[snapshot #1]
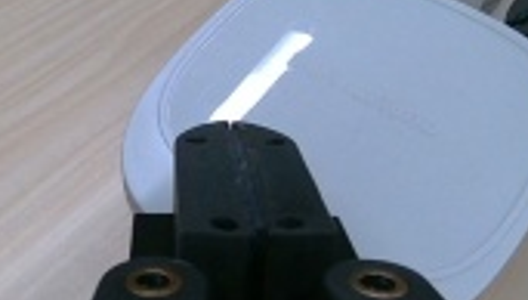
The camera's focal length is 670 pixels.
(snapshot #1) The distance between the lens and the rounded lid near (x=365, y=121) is 12.4 cm.
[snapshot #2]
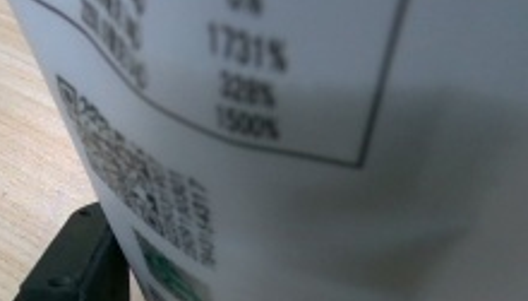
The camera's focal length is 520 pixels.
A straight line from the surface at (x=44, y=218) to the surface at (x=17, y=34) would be 8.1 cm long.
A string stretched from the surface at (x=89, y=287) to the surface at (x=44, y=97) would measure 11.0 cm.
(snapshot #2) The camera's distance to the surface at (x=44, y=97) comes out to 16.2 cm.
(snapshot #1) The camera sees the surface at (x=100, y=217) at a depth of 24.6 cm.
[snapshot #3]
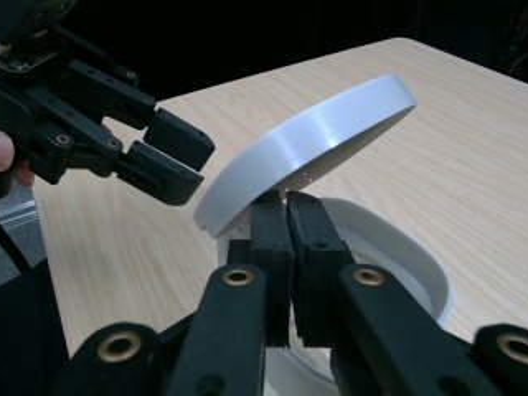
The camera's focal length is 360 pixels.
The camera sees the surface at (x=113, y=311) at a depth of 23.7 cm.
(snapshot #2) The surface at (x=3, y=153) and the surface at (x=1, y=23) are 6.3 cm apart.
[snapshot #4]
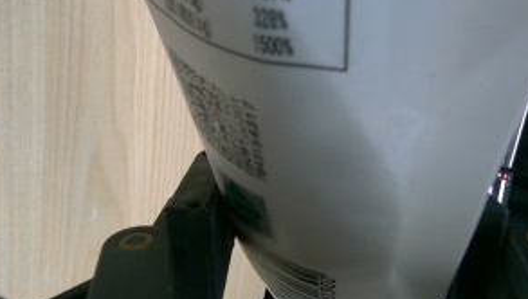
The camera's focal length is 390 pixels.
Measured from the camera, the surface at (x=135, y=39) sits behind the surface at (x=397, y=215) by 16.1 cm.
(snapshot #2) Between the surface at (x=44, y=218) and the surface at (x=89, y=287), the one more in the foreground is the surface at (x=89, y=287).
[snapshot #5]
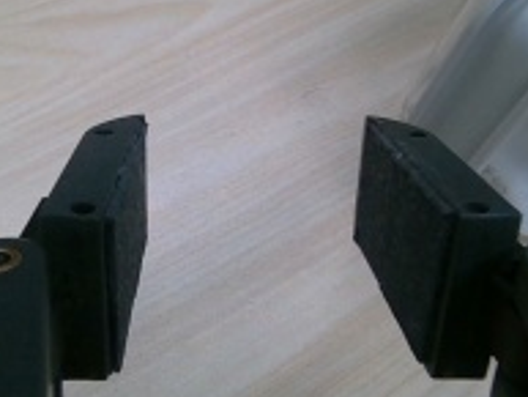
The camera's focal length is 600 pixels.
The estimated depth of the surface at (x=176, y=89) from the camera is 21.0 cm.
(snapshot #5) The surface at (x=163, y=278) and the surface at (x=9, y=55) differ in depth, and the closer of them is the surface at (x=163, y=278).
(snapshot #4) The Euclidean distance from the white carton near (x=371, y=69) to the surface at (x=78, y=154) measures 18.9 cm.
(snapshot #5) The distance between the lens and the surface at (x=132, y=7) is 22.9 cm.
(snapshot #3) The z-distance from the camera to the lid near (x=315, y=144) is 9.2 cm.
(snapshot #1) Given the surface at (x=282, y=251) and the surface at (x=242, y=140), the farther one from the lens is the surface at (x=242, y=140).
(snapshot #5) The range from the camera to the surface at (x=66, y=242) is 7.8 cm.
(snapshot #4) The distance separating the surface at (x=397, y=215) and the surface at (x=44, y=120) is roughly 17.0 cm.
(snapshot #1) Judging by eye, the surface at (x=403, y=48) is 14.0 cm from the camera.
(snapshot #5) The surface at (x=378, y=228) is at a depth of 10.6 cm.
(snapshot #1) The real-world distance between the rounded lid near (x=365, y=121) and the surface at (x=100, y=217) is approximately 14.9 cm.
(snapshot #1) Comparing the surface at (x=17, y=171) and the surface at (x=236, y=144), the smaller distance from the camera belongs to the surface at (x=236, y=144).
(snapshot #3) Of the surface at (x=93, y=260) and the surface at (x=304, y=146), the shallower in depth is the surface at (x=304, y=146).
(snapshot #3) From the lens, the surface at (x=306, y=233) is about 8.3 cm away.
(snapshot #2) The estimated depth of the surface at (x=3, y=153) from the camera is 14.7 cm.
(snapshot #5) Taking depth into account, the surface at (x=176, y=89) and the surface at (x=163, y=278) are 7.3 cm apart.
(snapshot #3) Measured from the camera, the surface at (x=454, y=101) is 44.9 cm away.
